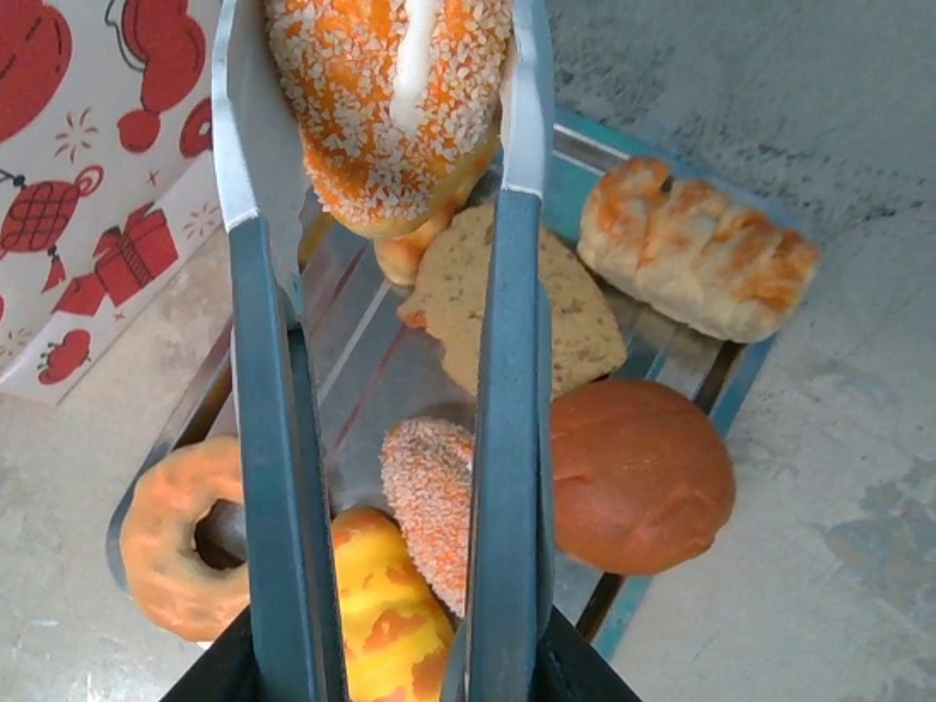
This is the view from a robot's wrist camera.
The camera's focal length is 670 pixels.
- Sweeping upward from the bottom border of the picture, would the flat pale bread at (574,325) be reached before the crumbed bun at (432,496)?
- no
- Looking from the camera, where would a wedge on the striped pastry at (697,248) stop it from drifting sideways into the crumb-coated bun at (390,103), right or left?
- left
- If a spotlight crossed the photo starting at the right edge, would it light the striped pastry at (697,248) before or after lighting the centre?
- before
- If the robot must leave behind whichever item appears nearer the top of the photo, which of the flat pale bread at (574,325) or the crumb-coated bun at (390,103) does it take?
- the flat pale bread
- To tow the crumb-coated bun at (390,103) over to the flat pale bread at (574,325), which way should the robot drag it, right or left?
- right
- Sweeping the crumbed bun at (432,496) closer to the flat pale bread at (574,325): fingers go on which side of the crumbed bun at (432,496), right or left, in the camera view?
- left
